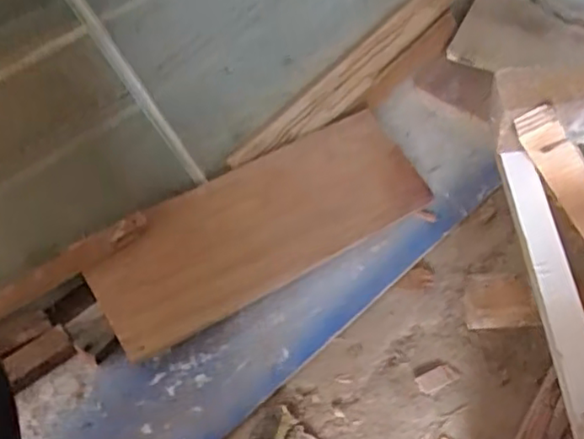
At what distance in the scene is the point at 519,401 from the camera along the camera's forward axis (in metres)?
0.613

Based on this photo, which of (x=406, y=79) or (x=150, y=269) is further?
(x=406, y=79)

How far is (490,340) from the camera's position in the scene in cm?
65.4

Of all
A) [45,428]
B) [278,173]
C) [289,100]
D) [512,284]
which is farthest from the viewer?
[289,100]

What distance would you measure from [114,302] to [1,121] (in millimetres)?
213

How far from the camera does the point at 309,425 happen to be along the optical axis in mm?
621

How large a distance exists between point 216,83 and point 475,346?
16.96 inches

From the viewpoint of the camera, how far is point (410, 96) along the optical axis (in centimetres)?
87.5

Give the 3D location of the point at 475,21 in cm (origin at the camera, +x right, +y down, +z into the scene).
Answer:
(27.4, -29.3, 96.1)

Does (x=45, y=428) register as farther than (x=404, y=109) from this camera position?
No

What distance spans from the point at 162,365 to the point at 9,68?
0.330 m

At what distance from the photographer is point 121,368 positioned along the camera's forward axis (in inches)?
26.40

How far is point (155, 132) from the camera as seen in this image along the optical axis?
0.735m

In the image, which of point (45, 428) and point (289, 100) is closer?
point (45, 428)

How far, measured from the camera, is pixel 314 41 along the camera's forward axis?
0.886 meters

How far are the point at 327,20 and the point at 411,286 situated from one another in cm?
37.9

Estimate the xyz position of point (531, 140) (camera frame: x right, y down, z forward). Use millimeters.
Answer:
(150, -50, 393)

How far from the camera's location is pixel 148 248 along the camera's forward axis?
2.284 feet

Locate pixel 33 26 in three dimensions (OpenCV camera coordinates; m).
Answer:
(-0.251, -0.187, 0.694)

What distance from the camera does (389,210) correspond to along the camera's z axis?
75.0 centimetres

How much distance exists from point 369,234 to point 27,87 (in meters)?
0.384

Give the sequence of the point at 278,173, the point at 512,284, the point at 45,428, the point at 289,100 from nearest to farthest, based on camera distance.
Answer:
1. the point at 512,284
2. the point at 45,428
3. the point at 278,173
4. the point at 289,100

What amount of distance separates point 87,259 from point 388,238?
1.056 ft
